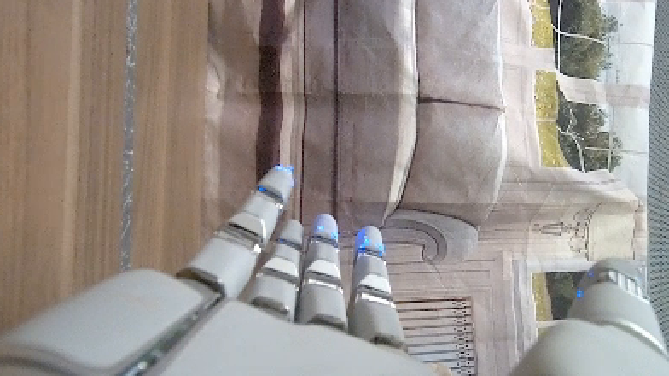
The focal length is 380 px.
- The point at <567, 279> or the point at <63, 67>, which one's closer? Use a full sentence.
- Measured from the camera, the closer of the point at <63, 67> and the point at <567, 279> is the point at <63, 67>.
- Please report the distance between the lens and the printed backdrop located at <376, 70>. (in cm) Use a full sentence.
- The printed backdrop located at <376, 70> sits 57.7 centimetres from the camera.
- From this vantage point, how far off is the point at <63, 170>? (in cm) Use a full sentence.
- The photo places the point at <63, 170> at a depth of 24.3 centimetres.
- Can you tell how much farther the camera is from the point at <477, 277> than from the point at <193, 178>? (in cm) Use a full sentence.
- Along the optical axis, the point at <477, 277> is offset behind the point at <193, 178> by 10.9 centimetres.
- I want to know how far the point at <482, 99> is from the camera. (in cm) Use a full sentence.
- The camera is separated from the point at <482, 99> by 58.5 centimetres.
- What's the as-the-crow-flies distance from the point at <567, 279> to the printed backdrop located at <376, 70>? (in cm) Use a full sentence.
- A string stretched from the point at <567, 279> to the printed backdrop located at <376, 70> would measure 47.6 centimetres.
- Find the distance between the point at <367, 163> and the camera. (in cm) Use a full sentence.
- The point at <367, 163> lies at roughly 55.3 centimetres from the camera.
